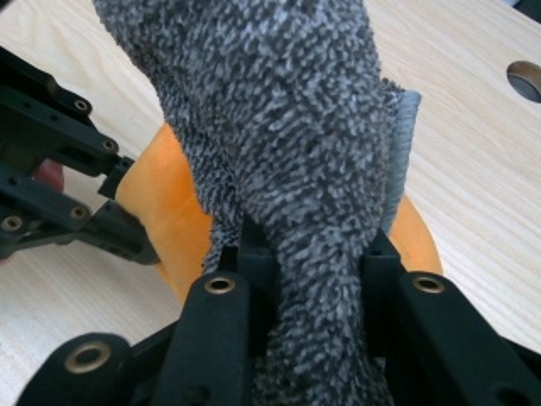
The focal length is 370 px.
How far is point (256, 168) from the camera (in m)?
0.077
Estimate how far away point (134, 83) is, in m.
0.268
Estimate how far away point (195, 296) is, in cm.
6.9
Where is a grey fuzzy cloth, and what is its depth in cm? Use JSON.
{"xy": [291, 122], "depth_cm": 7.2}
